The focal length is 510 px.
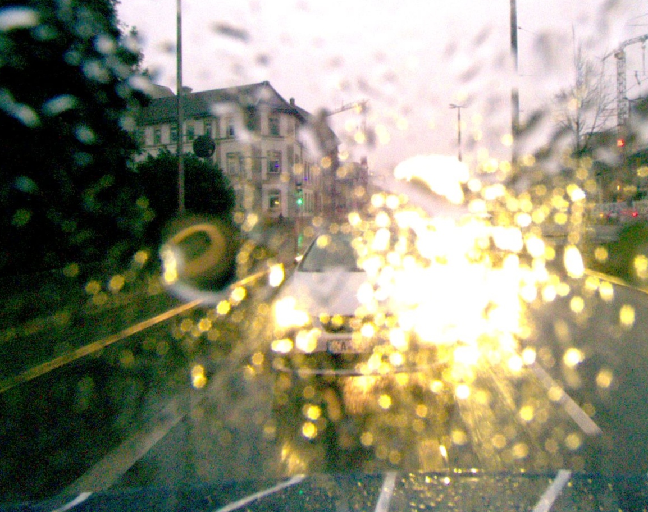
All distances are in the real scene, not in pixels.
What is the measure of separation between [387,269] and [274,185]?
46.9 metres

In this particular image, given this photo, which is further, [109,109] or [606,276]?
[109,109]

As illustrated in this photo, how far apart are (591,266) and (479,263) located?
4.90 m

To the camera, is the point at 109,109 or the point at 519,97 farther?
the point at 519,97

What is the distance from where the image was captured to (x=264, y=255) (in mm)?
18299

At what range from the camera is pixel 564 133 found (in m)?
16.2

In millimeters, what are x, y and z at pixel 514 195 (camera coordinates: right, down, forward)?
(8499, -2705, 21534)

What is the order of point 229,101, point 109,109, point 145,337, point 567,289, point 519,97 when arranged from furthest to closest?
point 229,101
point 519,97
point 109,109
point 567,289
point 145,337

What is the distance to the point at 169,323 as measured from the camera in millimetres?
8865

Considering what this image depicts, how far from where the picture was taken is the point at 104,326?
28.2 feet

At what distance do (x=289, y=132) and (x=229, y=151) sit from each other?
6.48 meters

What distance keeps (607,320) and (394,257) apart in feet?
10.9

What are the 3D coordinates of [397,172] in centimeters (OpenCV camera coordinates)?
(796, -881, 5252)

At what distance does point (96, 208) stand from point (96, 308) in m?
3.40

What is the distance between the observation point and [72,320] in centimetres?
800

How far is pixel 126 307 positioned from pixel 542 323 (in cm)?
685

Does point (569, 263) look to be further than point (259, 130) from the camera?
No

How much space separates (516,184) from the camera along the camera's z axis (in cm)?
2140

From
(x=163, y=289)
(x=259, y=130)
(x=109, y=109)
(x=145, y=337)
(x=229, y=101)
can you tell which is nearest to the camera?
(x=145, y=337)

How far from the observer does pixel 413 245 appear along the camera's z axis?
585 cm

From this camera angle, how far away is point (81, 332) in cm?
799

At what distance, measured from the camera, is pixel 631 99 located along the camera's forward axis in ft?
149

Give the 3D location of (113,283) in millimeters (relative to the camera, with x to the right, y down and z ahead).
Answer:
(-3368, 409, 9039)
